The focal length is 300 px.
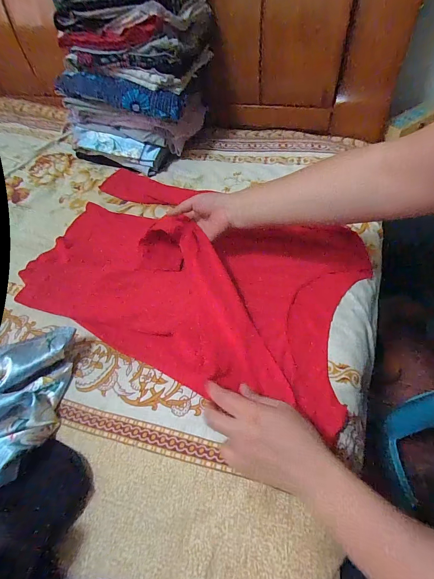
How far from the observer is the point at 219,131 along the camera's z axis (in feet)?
2.472

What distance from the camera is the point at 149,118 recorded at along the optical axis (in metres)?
0.629

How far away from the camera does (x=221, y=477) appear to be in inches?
12.79

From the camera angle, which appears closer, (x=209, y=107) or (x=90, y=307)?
(x=90, y=307)

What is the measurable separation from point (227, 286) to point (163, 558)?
32.8 centimetres

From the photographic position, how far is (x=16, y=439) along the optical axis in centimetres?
34.6

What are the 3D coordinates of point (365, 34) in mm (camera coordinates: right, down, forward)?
(295, -508, 588)

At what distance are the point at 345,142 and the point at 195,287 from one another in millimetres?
526

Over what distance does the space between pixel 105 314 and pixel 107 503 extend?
0.833 ft

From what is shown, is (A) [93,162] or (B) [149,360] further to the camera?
(A) [93,162]

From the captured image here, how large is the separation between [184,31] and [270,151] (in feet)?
0.923

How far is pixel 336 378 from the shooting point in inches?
15.27

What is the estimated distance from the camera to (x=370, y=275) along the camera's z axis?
48.0 cm

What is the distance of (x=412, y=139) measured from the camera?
29.0cm

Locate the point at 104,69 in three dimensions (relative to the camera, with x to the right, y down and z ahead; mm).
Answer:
(-221, -433, 582)

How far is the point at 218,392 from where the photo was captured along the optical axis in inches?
12.95

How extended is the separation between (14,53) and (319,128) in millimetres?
892

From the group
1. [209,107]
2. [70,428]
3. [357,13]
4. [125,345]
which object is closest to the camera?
[70,428]

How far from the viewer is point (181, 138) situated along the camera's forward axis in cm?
67.8

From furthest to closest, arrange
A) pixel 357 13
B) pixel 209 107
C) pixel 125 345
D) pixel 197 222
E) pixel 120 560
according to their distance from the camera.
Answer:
pixel 209 107, pixel 357 13, pixel 197 222, pixel 125 345, pixel 120 560

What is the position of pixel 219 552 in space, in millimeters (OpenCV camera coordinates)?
(2, 259, 291)

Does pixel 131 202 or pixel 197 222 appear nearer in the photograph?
pixel 197 222

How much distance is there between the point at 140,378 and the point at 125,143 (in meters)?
0.549
